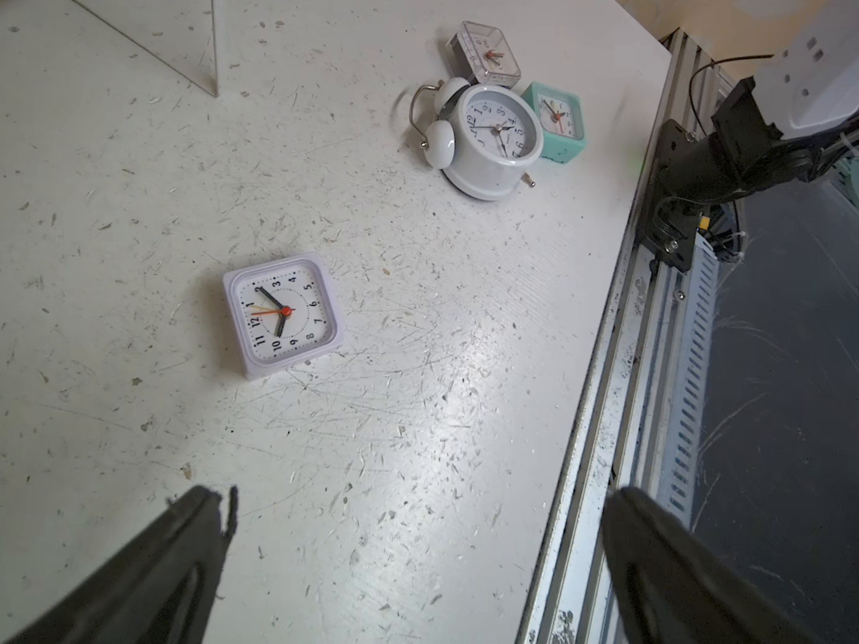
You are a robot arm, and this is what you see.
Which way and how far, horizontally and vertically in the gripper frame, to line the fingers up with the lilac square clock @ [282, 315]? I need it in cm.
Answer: 8.0 cm to the left; 4.2 cm down
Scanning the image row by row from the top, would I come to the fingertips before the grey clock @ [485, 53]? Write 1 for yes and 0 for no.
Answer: 0
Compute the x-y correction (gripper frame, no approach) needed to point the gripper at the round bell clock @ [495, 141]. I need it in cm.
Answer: 6.7 cm to the right; 2.7 cm up
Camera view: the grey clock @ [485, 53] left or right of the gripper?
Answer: Right
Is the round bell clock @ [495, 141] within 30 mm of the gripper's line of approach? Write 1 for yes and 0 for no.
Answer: 0
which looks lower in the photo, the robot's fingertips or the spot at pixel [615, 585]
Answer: The spot at pixel [615, 585]
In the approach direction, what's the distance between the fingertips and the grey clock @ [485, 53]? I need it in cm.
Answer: Approx. 36.5 cm
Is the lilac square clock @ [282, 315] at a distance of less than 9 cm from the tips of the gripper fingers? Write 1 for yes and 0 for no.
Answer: 0
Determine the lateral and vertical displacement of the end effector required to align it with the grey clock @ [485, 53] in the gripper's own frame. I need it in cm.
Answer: 6.5 cm to the right; 8.9 cm up
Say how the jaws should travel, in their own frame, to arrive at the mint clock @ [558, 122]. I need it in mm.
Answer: 140 mm to the right; 33 mm up; 357 mm forward
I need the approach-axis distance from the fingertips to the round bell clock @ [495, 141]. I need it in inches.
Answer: Approx. 11.5 in
